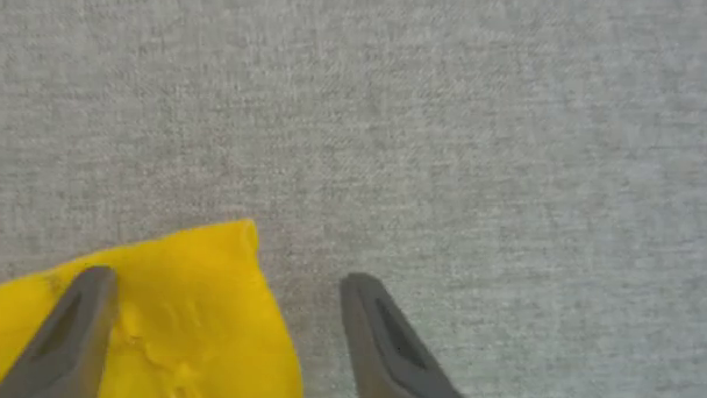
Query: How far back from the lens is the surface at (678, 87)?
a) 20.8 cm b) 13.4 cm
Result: b
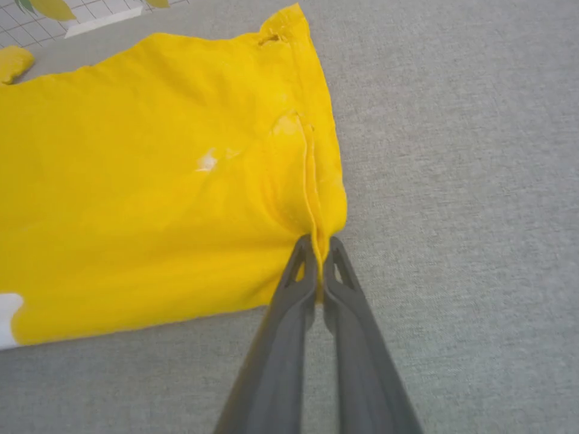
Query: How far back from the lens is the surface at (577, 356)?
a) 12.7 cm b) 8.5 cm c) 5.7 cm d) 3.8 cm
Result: a
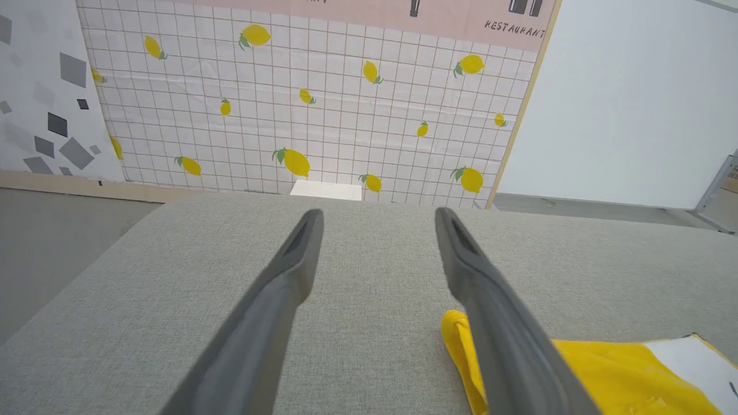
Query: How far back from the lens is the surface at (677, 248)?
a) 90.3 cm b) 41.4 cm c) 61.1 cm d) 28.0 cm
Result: b
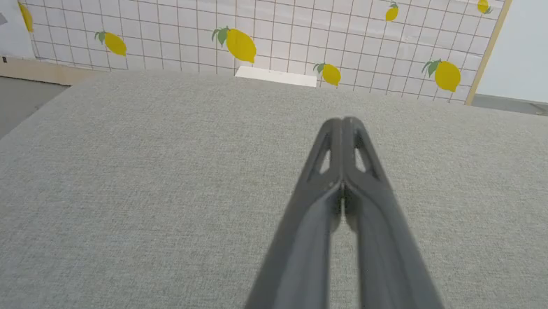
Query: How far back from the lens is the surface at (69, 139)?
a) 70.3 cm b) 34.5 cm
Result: b
